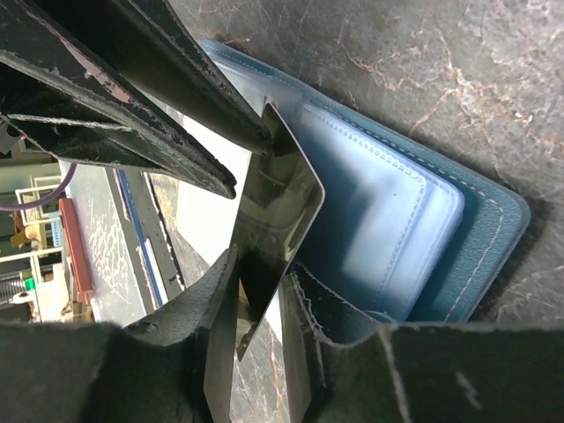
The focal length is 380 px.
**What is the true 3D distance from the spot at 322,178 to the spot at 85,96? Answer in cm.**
approx. 7.1 centimeters

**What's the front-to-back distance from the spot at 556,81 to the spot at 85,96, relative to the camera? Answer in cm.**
approx. 2.3 centimeters

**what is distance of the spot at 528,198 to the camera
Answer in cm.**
approx. 8.3 centimeters

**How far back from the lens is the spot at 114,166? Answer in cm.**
approx. 14.0 centimeters

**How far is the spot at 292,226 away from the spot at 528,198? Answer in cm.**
approx. 6.0 centimeters

